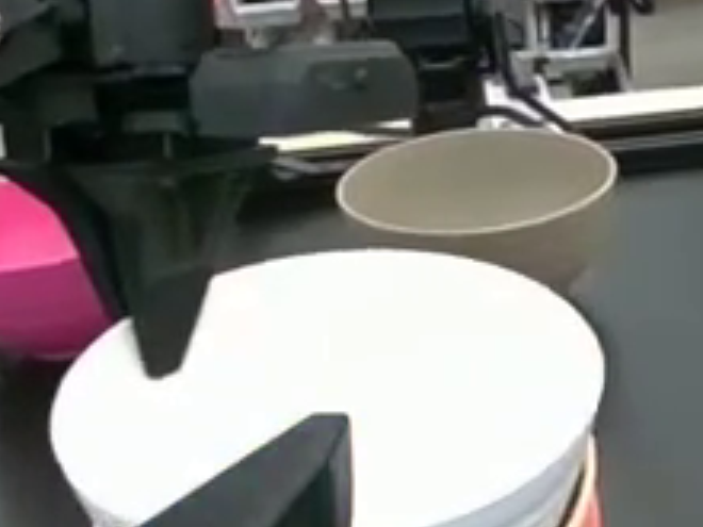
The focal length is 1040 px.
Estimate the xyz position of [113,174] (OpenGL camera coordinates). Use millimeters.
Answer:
(-66, 25, -301)

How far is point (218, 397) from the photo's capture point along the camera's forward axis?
0.327 metres

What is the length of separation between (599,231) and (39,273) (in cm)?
27.4

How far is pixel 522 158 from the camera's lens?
596mm

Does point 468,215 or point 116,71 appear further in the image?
point 468,215

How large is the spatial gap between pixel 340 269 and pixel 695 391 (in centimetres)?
20.8

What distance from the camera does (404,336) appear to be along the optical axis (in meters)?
0.336

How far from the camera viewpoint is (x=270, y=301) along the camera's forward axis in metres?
0.349

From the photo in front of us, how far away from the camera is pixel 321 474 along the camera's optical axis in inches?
3.54

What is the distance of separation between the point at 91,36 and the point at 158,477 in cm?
12.0

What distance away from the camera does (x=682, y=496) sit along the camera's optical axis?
406 millimetres

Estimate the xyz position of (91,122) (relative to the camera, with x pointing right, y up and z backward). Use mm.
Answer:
(-73, 40, -305)

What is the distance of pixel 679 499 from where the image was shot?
15.92 inches

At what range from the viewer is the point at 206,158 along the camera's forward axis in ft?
1.009

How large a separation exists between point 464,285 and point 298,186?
420 millimetres

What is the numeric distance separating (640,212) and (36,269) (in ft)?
1.199

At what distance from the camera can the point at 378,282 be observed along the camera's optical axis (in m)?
0.347

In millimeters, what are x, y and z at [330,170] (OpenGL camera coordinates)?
(-13, 65, -742)

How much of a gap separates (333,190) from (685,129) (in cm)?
26.3
